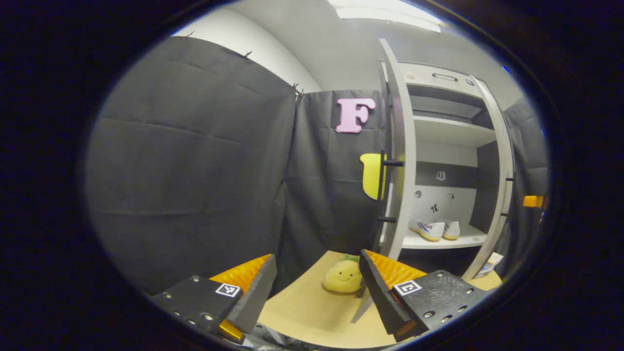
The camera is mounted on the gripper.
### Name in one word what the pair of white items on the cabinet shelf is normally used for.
Walking

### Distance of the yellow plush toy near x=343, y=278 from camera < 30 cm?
No.

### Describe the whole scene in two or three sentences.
A gripper with two black and orange fingers points toward a tan table with a smiling yellow plush toy on it. Dark fabric hangs behind the table, with a pinkish-purple letter F on it. To the right stands an open cabinet with a pair of white shoes on one of its shelves.

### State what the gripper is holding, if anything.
The gripper's fingers are open and it isn't holding anything.

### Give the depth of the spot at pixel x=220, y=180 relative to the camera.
66 cm.

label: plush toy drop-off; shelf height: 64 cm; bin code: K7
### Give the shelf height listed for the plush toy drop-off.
64 cm

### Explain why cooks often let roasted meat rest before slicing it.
Resting helps the meat keep more of its juices when it is cut.

